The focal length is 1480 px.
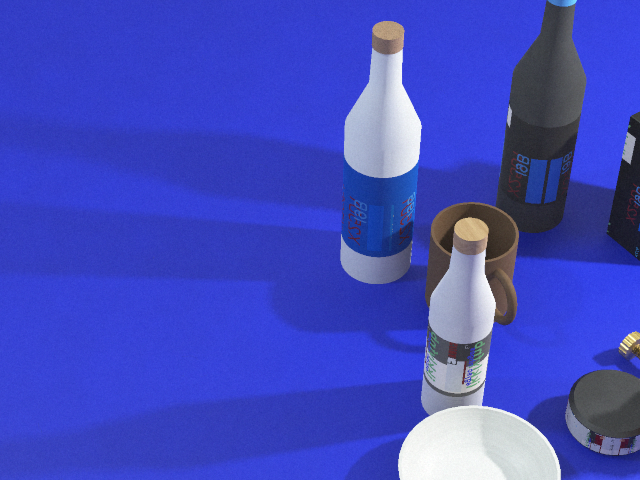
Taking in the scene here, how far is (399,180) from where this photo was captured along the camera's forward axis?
147.1 cm

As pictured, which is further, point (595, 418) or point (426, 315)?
point (426, 315)

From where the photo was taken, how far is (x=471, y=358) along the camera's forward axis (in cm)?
136.9

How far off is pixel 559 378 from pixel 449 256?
16.5 centimetres

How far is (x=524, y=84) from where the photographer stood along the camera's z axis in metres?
1.507

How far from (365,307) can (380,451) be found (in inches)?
7.43

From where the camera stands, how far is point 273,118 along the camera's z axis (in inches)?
69.48

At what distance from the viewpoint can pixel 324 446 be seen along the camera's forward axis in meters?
1.410

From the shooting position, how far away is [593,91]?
181.1cm

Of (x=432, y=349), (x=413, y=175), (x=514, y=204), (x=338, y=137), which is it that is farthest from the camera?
(x=338, y=137)

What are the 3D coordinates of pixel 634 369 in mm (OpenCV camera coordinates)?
(316, 130, 1486)

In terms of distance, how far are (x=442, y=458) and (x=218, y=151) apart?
0.506 metres

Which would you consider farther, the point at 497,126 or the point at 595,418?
the point at 497,126

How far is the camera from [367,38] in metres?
1.883

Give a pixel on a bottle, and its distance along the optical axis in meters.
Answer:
(459,325), 1.337 meters

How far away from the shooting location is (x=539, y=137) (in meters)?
1.534

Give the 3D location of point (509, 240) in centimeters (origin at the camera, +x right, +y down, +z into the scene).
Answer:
(19.4, 0.1, 151.7)

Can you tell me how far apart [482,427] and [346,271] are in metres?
0.258
